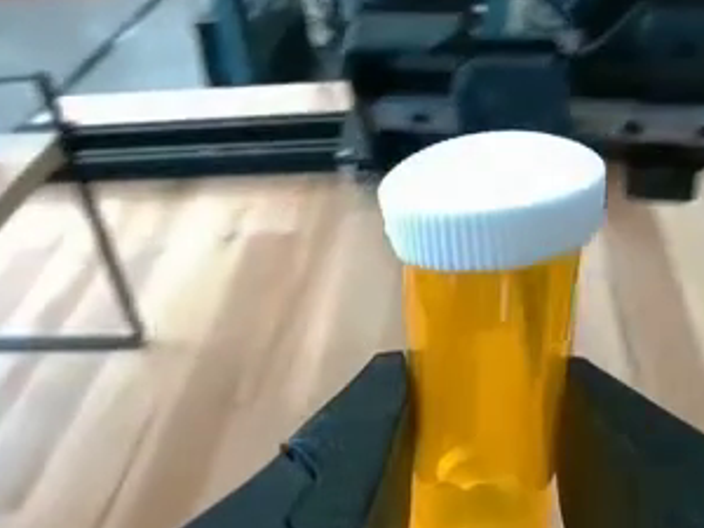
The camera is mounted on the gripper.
the on-screen vertical direction for getting the white cap located at column 491, row 202 to the orange bottle is down
The direction the white cap located at column 491, row 202 must move sideways to be horizontally centred in the image is left.
